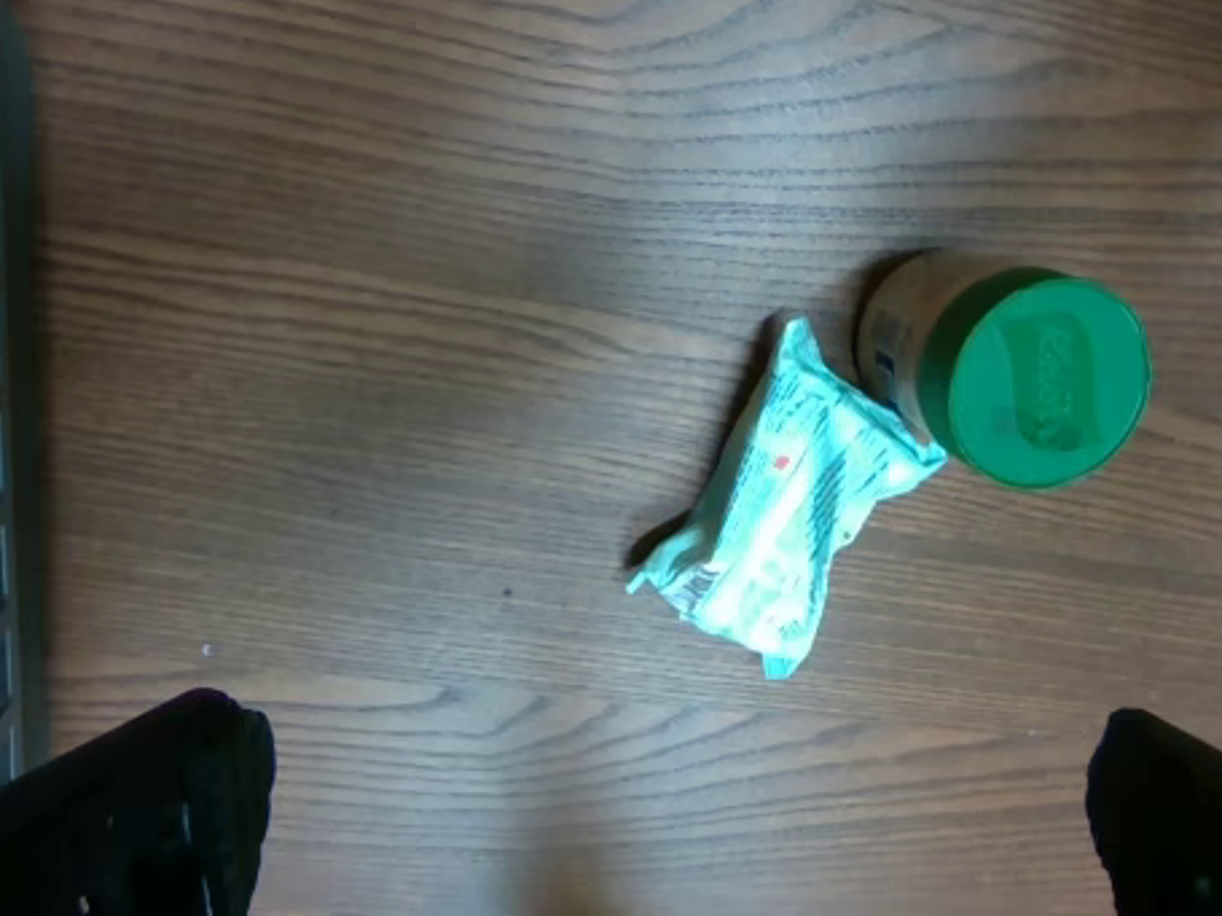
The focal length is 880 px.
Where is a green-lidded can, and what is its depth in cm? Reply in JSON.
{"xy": [1005, 355], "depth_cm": 25.4}
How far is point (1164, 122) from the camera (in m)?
0.325
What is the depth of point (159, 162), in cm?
28.6
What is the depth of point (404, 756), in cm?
36.3
